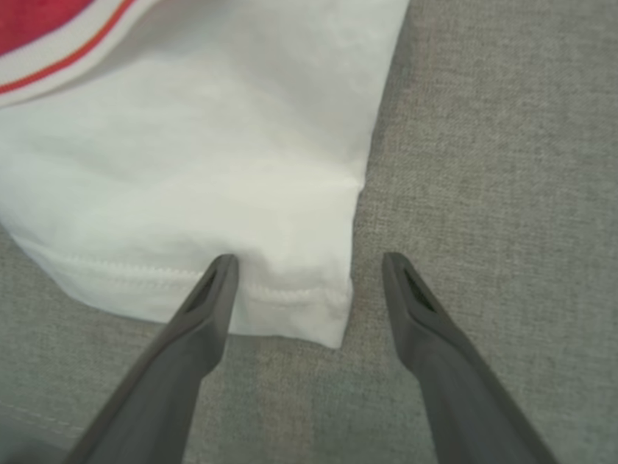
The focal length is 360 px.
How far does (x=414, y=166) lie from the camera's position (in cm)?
11.8

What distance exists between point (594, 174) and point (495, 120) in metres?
0.03

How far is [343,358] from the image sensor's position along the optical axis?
11.4cm

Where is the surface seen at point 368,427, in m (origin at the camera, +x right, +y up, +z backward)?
(0.018, -0.061, -0.112)

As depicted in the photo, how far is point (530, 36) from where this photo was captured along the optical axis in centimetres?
12.3

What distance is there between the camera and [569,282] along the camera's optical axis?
10.8 centimetres

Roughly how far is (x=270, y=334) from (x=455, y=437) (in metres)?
0.06

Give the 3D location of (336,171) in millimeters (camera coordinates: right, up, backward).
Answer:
(9, 19, -114)

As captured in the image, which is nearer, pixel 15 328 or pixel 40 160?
pixel 40 160

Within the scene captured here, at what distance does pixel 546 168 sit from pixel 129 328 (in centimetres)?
14.6

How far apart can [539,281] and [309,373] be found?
0.07m

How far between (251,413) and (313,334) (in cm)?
3.4

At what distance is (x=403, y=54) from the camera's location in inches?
4.95

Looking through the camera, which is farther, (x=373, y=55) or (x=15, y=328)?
(x=15, y=328)

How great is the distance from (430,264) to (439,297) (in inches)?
0.41

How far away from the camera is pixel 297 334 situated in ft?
0.37

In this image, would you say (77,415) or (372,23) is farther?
(77,415)

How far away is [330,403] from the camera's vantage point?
0.11 metres

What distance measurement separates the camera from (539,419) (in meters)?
0.11

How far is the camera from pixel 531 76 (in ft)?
0.40

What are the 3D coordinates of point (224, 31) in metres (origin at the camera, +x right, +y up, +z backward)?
(-0.023, 0.055, -0.099)
